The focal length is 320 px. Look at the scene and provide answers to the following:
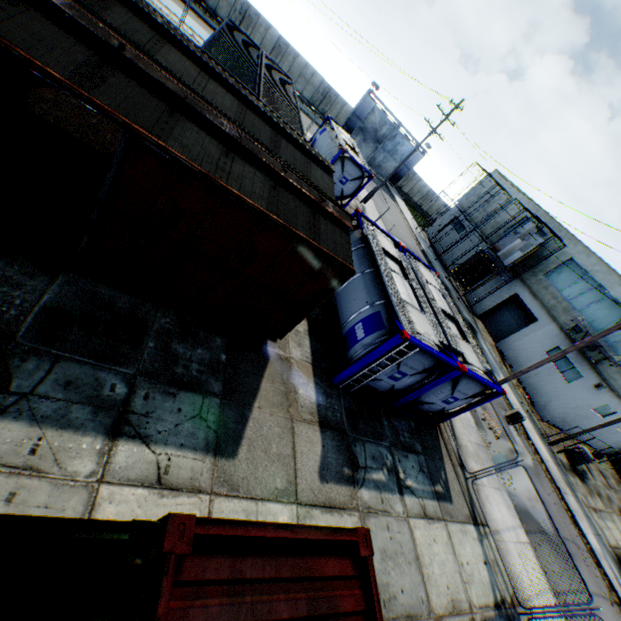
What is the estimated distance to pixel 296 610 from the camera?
10.1ft

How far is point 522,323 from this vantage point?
28367 millimetres

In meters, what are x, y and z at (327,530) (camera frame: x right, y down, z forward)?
(0.20, 2.54, 3.67)

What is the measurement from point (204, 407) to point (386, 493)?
5.81 metres

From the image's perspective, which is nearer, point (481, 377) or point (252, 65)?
point (481, 377)

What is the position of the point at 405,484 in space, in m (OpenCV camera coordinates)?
(2.92, 5.33, 9.77)

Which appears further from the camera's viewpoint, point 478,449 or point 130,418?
point 478,449

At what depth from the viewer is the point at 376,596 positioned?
359cm

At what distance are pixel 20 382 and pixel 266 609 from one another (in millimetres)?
5003

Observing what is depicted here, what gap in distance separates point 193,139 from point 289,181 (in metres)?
2.19

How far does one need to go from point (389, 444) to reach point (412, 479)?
4.01 feet

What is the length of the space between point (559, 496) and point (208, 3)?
4901 cm

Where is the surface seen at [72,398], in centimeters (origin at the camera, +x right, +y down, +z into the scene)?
(-405, 151, 539)

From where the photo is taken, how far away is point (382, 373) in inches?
392

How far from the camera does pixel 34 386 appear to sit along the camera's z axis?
16.9 feet

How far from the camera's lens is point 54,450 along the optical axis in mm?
4845

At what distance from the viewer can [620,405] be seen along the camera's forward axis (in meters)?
23.7

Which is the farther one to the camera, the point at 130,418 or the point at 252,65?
the point at 252,65

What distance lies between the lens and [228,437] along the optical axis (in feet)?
22.5

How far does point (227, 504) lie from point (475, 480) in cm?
1095

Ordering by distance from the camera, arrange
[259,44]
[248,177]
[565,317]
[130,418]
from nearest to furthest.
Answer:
[130,418] → [248,177] → [565,317] → [259,44]

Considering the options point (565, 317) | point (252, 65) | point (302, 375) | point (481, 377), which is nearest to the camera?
point (302, 375)

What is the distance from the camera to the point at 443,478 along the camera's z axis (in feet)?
37.1
